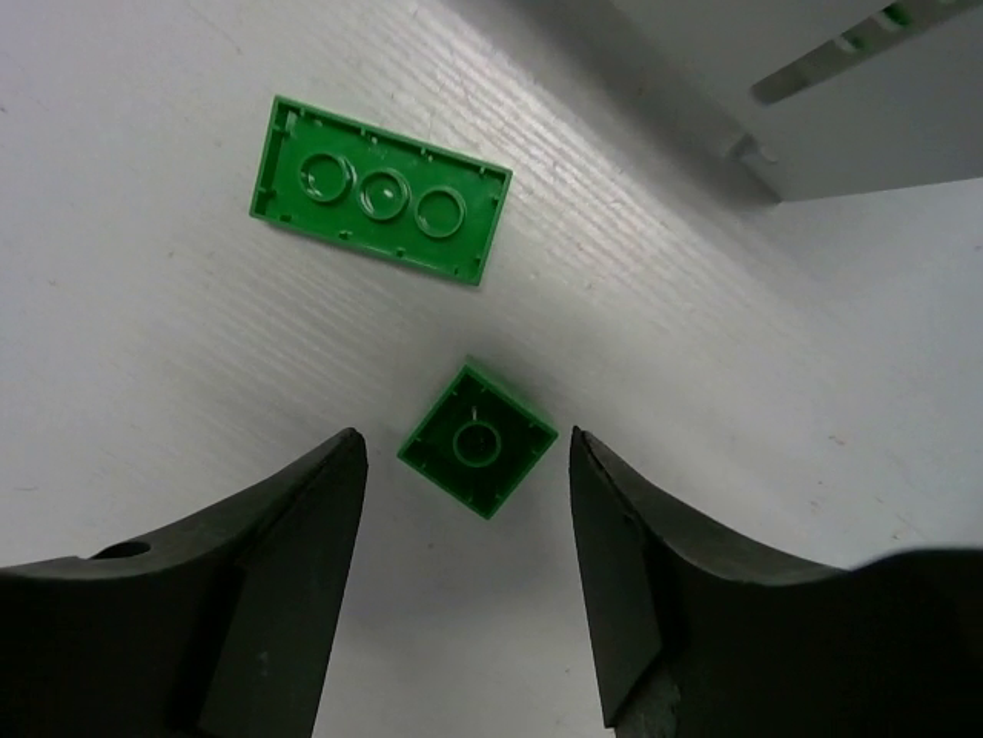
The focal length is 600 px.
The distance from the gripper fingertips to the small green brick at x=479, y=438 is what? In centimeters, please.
1.8cm
